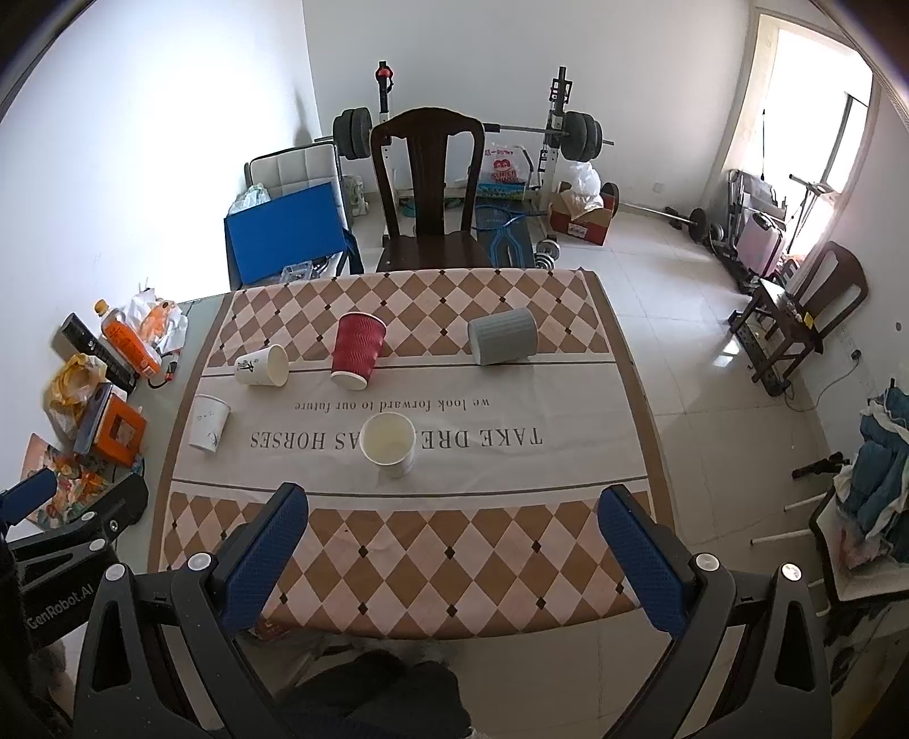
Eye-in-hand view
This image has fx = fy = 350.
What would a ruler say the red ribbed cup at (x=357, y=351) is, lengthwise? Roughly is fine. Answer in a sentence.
The estimate for the length of the red ribbed cup at (x=357, y=351) is 0.13 m.

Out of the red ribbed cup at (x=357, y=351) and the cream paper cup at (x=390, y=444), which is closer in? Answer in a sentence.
The nearer to the camera, of the red ribbed cup at (x=357, y=351) and the cream paper cup at (x=390, y=444), is the cream paper cup.

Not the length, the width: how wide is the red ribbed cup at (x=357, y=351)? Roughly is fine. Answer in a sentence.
The span of the red ribbed cup at (x=357, y=351) from edge to edge is 0.08 m.

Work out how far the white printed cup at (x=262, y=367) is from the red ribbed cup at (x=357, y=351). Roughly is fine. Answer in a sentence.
In the real scene, the white printed cup at (x=262, y=367) and the red ribbed cup at (x=357, y=351) are separated by 0.17 m, point to point.

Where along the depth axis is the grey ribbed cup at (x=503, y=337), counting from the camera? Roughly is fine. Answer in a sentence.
The grey ribbed cup at (x=503, y=337) sits 0.55 m from the camera.

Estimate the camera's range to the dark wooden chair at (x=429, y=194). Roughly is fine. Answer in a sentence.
The depth of the dark wooden chair at (x=429, y=194) is 1.22 m.

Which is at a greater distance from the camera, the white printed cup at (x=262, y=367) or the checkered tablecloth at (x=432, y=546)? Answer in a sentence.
Measured from the camera, the farther of the white printed cup at (x=262, y=367) and the checkered tablecloth at (x=432, y=546) is the white printed cup.

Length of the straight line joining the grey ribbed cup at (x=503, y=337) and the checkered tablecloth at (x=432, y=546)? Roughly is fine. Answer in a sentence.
The segment joining the grey ribbed cup at (x=503, y=337) and the checkered tablecloth at (x=432, y=546) has a length of 0.33 m.

